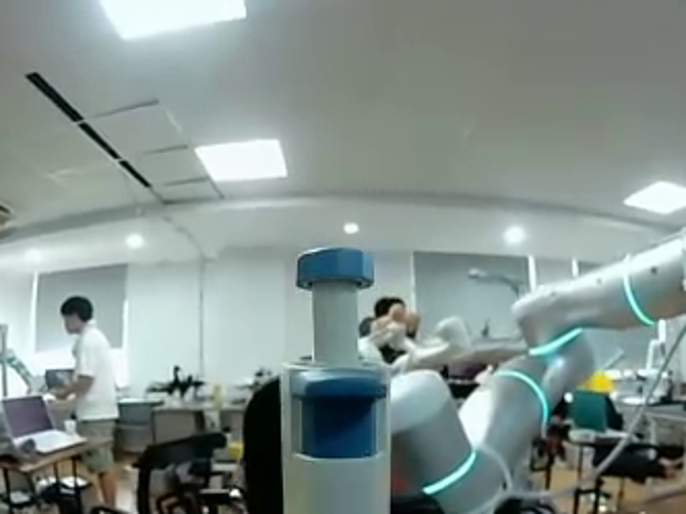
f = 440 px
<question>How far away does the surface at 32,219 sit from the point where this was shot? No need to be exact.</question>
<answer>3.6 meters.</answer>
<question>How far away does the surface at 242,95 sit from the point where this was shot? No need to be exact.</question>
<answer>2.4 meters.</answer>
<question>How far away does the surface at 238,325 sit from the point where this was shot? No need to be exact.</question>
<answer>5.1 meters.</answer>
